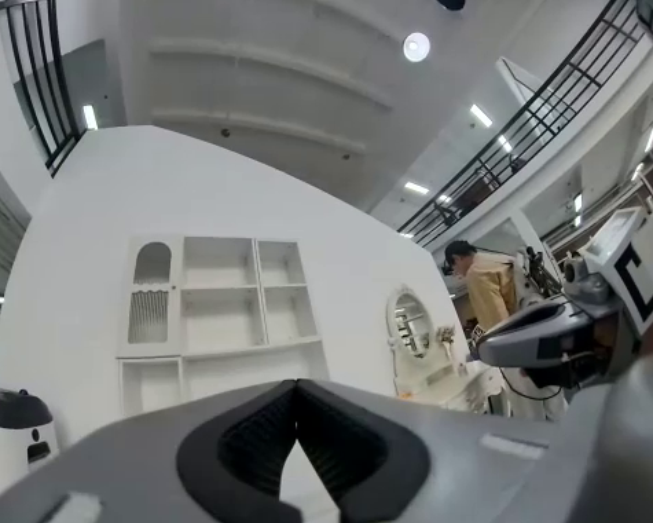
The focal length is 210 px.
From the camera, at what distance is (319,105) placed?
13.387 ft

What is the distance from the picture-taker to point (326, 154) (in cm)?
508.4

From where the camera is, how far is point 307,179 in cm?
546.7

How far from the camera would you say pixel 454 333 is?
1748 millimetres

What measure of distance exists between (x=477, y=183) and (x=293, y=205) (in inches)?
170.82

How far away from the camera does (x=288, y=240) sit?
1280 mm

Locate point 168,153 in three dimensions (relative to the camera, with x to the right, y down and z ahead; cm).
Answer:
(-140.3, -103.8, 148.1)

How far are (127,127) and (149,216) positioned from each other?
1.475 m

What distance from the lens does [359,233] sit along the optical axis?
2.065 metres

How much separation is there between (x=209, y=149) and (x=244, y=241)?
52.73 inches

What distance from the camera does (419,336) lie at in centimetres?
177.0

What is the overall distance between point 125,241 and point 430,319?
2.503m

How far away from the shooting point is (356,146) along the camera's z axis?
5099 millimetres

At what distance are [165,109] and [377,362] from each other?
18.489 ft

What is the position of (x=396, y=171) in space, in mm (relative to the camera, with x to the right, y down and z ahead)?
(2019, -2564, 5690)

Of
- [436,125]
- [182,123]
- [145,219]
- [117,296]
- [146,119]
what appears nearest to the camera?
[117,296]

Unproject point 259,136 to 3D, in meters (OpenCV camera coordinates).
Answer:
(-1.466, -2.910, 4.291)

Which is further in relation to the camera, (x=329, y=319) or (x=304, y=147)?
(x=304, y=147)

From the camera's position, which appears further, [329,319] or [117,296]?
[329,319]

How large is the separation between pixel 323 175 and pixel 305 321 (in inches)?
201.26

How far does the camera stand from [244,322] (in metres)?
1.121

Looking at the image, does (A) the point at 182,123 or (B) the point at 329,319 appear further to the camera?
(A) the point at 182,123

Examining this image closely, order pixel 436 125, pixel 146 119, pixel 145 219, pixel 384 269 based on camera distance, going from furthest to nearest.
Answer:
pixel 436 125
pixel 146 119
pixel 384 269
pixel 145 219
